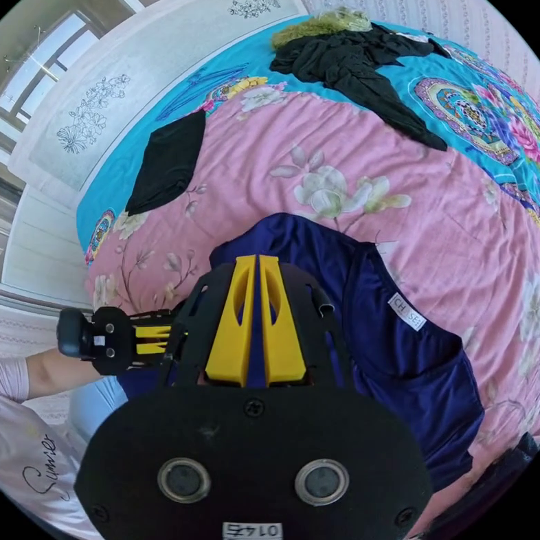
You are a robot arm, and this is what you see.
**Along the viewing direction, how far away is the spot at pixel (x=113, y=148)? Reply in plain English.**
Maybe 21.9 inches.

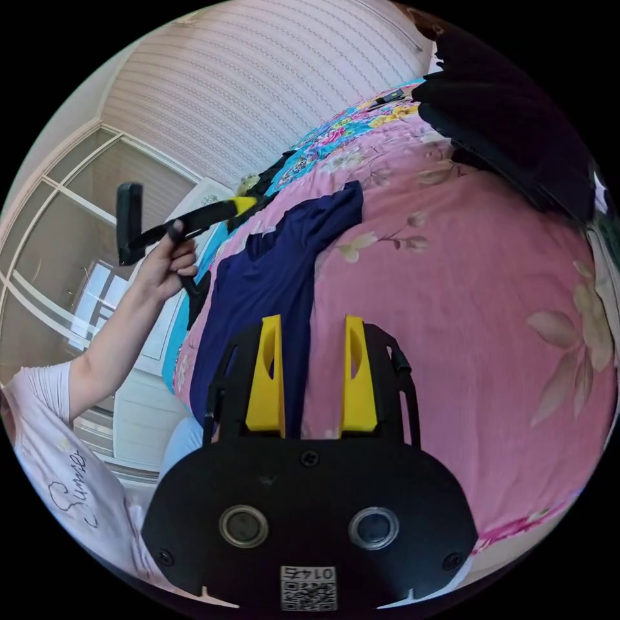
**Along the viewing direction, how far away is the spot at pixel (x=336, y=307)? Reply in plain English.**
Maybe 9.5 inches.

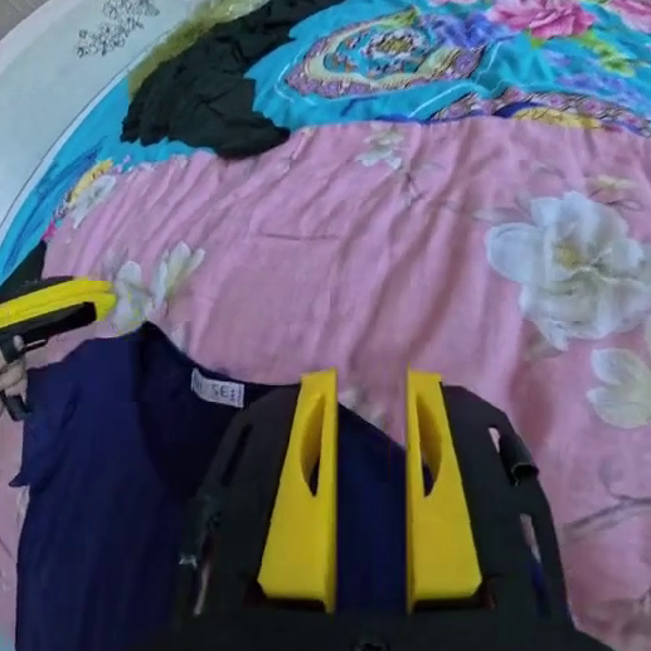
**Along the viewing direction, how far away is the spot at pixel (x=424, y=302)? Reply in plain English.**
Maybe 8.3 inches.

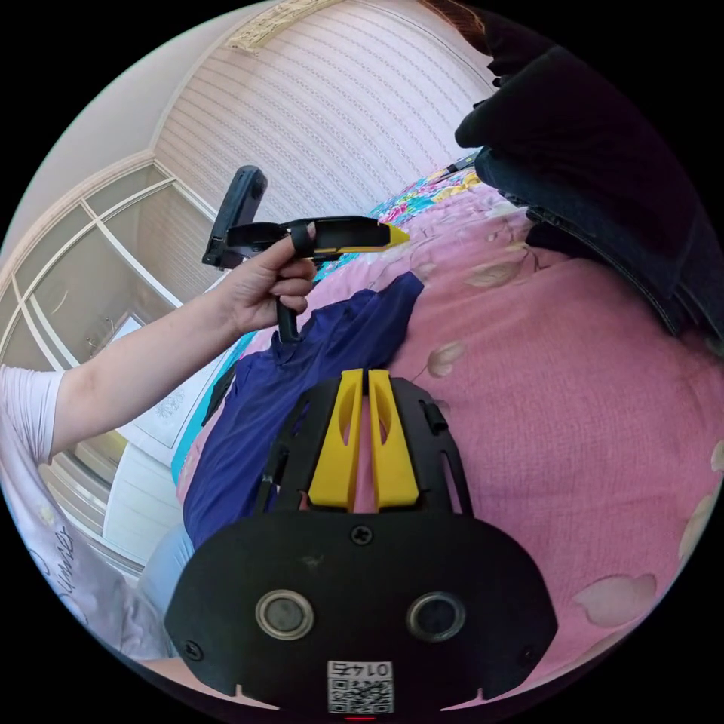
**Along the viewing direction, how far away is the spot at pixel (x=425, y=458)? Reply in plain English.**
Maybe 2.7 inches.

